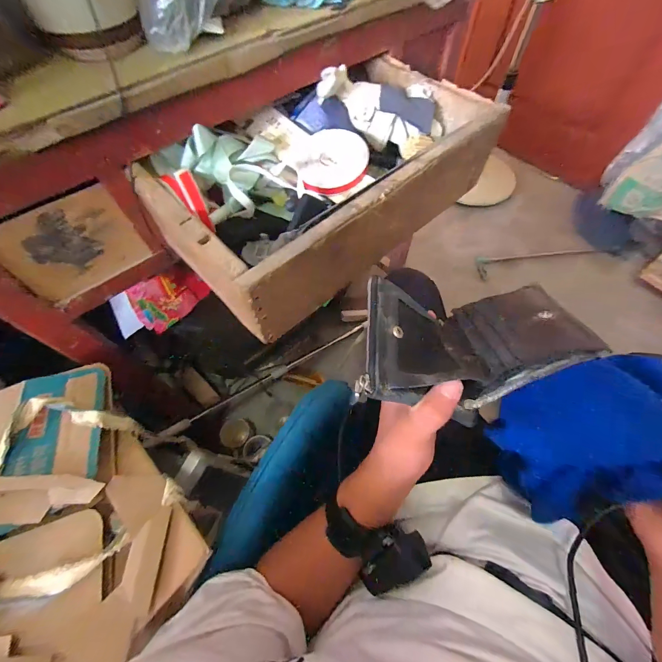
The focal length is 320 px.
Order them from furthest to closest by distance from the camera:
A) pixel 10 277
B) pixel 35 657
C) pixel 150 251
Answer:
pixel 150 251, pixel 10 277, pixel 35 657

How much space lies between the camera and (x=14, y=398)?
0.398m

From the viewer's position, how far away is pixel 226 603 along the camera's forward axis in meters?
0.289

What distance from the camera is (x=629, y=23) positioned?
1.033 metres

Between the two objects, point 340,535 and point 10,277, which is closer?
point 340,535

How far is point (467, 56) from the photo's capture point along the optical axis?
1.456 meters

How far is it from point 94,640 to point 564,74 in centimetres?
183.6

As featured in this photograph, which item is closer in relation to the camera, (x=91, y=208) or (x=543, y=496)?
(x=543, y=496)

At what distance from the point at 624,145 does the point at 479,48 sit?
733mm

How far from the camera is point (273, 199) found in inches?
16.96

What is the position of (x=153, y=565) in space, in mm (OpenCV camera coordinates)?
(-169, 224, 308)

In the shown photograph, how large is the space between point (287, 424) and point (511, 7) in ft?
5.936

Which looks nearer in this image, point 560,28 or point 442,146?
point 442,146

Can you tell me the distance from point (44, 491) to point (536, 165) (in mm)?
1814

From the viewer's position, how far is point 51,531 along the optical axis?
366 millimetres

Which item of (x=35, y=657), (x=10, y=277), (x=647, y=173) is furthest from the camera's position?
(x=647, y=173)

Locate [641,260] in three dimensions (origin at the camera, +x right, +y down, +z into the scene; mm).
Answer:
(1152, -260, 1197)

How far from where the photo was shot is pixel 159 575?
0.304 metres

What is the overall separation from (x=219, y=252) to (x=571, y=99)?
159.0cm

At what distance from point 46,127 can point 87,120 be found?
3.4 centimetres

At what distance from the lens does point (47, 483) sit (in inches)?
12.53

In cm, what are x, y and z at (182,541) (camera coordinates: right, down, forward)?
(-14.8, 21.0, 32.2)

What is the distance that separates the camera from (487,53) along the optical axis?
140.3cm
